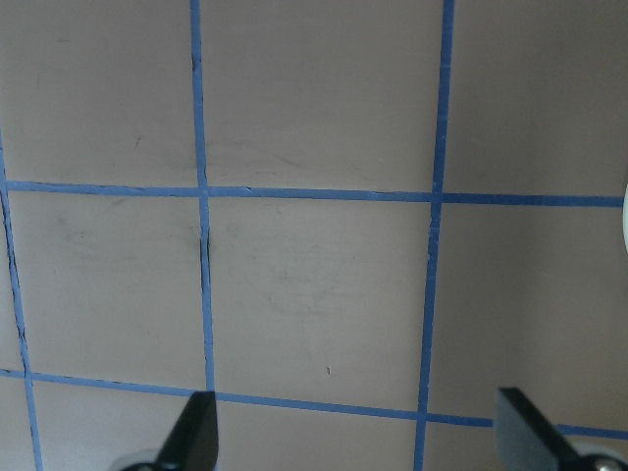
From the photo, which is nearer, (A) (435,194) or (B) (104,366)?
(A) (435,194)

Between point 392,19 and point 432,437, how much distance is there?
1.405ft

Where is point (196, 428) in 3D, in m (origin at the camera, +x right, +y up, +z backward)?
(-0.033, -0.053, -0.123)

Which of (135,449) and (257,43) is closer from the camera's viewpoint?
(257,43)

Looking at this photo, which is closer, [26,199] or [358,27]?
[358,27]

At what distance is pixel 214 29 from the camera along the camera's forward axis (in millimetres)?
442

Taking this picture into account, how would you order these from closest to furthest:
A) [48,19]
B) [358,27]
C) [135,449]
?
[358,27], [48,19], [135,449]

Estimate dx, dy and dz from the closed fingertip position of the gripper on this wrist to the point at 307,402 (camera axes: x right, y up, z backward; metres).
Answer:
(-0.024, -0.130, -0.348)

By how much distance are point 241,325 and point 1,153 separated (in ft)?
1.09

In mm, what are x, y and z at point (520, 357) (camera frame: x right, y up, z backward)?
(205, -125, -460)

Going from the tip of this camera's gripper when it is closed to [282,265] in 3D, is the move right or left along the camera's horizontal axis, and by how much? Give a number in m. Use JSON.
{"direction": "left", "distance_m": 0.050}

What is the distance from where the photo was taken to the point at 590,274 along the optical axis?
17.03 inches

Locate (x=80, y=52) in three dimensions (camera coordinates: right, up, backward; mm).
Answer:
(-245, 188, -467)

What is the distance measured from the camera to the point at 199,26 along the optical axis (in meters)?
0.44

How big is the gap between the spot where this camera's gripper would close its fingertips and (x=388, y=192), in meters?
0.31

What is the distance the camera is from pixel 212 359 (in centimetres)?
51.6

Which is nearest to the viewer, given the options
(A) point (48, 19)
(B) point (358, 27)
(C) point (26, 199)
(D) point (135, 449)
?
(B) point (358, 27)

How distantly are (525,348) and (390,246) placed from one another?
0.561 feet

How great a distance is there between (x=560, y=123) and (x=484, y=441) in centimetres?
33.3

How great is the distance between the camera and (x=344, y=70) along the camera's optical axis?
1.411 feet

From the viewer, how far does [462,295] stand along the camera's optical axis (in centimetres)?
45.6

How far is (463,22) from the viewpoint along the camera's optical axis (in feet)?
1.33

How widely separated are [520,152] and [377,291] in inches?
7.55

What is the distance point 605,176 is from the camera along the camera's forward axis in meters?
0.41

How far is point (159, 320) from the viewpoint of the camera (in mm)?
517

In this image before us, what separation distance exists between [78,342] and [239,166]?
29.7 cm

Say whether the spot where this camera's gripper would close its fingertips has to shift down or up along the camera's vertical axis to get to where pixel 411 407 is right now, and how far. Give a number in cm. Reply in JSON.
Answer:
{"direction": "down", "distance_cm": 12.8}
